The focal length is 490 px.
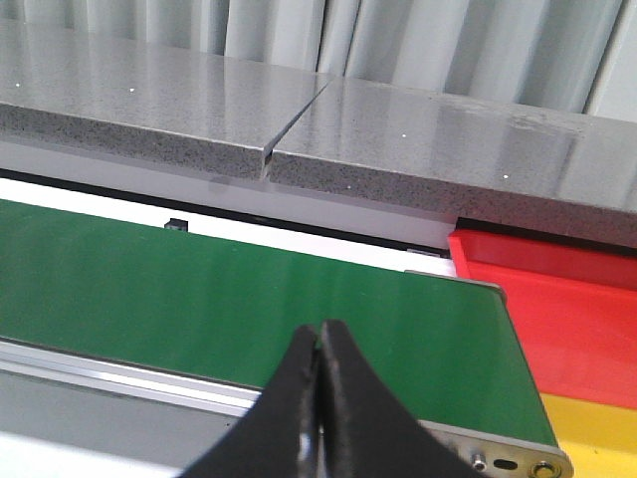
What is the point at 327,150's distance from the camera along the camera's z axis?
0.558m

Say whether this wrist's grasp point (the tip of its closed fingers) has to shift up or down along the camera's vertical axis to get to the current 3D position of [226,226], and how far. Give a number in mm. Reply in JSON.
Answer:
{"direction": "up", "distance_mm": 33}

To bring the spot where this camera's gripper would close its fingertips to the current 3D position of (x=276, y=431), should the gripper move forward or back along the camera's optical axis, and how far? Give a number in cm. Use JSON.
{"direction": "back", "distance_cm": 4.6}

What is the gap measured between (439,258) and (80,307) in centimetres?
38.9

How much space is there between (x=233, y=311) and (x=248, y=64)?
0.833 metres

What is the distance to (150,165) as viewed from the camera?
22.46 inches

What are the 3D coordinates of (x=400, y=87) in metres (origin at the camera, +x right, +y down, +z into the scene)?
(0.183, -0.302, 1.058)

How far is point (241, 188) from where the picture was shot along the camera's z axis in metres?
0.569

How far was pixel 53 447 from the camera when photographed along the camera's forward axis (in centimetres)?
29.2

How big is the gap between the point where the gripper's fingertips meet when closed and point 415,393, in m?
0.171

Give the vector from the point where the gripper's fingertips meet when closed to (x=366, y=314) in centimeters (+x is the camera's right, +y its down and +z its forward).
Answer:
(3.1, 2.6, 21.2)

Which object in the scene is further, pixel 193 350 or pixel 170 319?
pixel 170 319

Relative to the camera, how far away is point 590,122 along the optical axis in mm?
965

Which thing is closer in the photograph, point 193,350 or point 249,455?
point 249,455

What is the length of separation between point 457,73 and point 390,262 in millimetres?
747

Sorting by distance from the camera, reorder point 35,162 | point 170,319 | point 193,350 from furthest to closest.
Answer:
point 35,162
point 170,319
point 193,350

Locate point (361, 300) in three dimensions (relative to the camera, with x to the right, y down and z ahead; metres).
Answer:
(0.032, 0.051, 0.343)

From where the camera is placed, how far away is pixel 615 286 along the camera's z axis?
0.544 m

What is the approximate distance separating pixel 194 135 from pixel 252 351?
0.328 metres

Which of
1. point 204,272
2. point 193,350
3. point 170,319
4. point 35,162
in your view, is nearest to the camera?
point 193,350

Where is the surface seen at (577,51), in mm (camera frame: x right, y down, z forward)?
(551, -370, 1038)

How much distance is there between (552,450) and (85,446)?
0.259 meters

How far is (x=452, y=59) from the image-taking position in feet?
3.652

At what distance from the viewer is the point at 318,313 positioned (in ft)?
1.057

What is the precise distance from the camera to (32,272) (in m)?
0.321

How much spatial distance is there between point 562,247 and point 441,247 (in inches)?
4.99

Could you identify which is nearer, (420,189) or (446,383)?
(446,383)
